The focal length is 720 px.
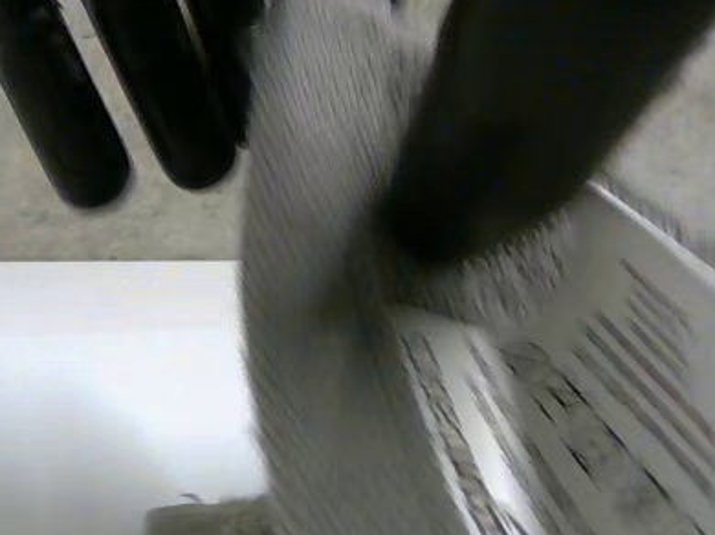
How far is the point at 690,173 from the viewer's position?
2.360 ft

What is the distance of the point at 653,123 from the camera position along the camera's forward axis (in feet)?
2.244

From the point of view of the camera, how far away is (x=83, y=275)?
441 mm

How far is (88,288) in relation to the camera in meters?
0.415

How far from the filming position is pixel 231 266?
510 mm

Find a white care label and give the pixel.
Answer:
[637,402]

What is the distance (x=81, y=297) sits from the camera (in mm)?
397

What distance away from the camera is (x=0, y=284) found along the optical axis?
404mm

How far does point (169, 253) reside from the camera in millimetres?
504
